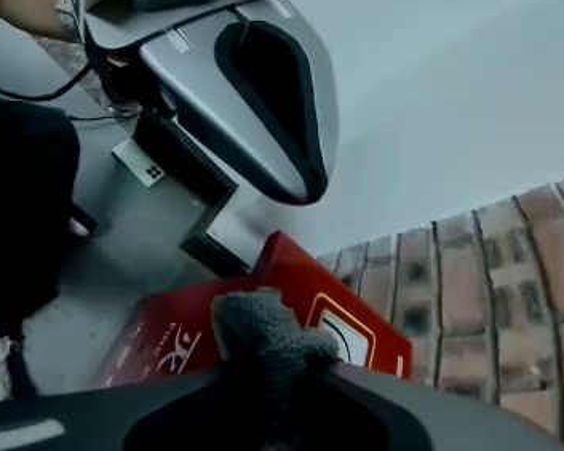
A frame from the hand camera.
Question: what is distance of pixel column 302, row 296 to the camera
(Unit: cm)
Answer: Depth: 15.0 cm.

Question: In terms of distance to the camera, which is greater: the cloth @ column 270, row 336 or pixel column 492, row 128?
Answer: Pixel column 492, row 128 is deeper.

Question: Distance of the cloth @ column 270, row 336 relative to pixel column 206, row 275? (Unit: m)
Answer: 0.662 m

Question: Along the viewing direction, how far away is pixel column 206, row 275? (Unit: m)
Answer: Its depth is about 0.712 m.

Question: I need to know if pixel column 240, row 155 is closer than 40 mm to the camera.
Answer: no

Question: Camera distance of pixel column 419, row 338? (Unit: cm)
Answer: It's about 23.5 cm away.

